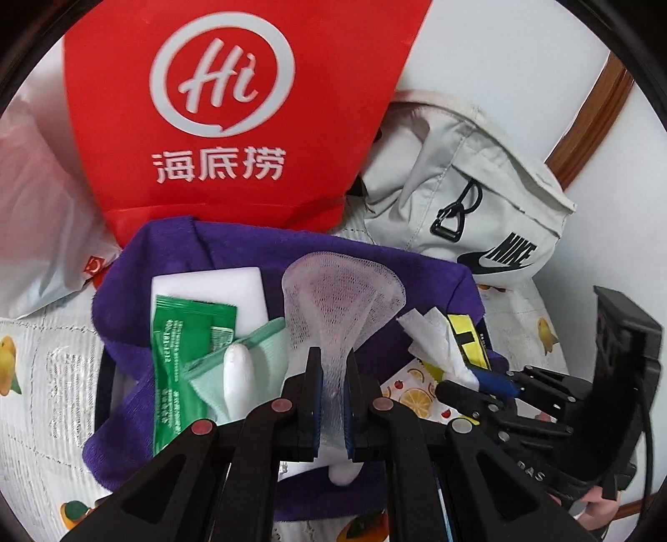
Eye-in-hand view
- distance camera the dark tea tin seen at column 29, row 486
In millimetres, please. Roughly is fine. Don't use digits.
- Not found.
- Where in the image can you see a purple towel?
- column 232, row 254
